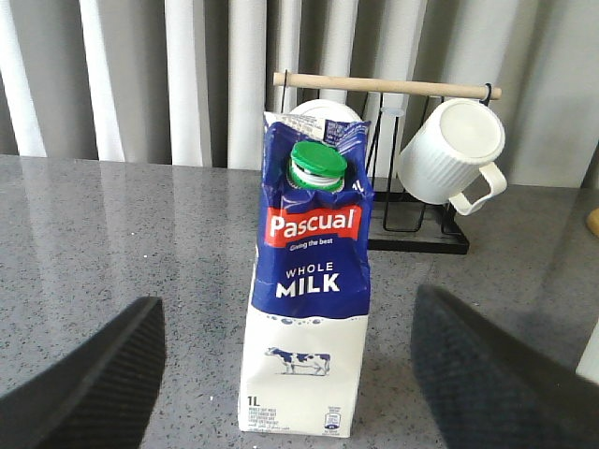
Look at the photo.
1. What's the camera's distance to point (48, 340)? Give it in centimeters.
36.7
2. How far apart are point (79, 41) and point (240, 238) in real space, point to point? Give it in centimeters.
37.6
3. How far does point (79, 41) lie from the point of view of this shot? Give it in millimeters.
641
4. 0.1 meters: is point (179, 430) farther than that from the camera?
Yes.
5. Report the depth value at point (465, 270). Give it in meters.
0.496
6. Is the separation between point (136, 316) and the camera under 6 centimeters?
No.
